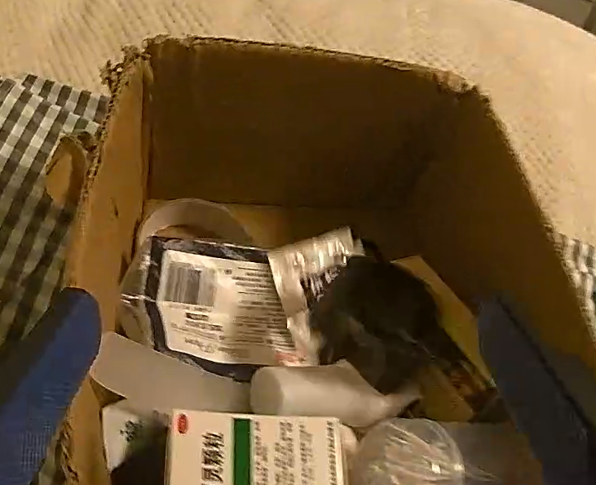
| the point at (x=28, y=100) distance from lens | 345mm. |
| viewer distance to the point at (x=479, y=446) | 238mm. |
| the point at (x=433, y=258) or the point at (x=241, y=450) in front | The point at (x=241, y=450). |
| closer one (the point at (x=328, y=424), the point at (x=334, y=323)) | The point at (x=328, y=424). |
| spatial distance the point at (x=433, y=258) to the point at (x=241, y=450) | 207mm. |
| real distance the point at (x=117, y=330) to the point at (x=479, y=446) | 198mm. |
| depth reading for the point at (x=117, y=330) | 253mm. |
